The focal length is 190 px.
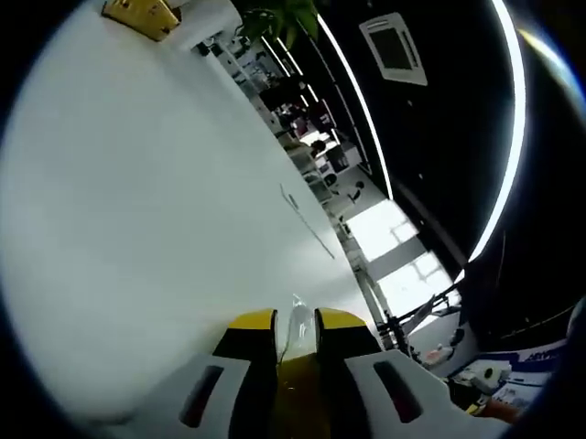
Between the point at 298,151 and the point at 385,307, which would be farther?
the point at 385,307

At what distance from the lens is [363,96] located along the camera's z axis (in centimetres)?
331.6

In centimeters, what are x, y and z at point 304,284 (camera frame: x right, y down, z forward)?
(0.9, 8.1, 23.0)

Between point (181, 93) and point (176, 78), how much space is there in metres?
0.04

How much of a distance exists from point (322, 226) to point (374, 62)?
3.31 meters

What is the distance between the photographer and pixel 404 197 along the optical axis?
4.82 metres

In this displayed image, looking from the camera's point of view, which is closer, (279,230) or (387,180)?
(279,230)

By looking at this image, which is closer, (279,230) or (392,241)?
(279,230)

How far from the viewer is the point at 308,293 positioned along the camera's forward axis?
0.744ft

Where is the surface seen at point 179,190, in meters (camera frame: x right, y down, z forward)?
(-0.075, -0.019, 0.108)

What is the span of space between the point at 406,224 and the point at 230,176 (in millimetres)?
5787

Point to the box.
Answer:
[142,14]

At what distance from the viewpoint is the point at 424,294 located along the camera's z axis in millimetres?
3744

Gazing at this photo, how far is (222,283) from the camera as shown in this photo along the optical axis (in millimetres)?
105

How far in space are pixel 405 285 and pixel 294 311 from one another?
5.05 metres

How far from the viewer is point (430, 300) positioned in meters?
0.76

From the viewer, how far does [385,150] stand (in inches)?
169.53

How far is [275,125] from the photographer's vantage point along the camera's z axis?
109.45 inches
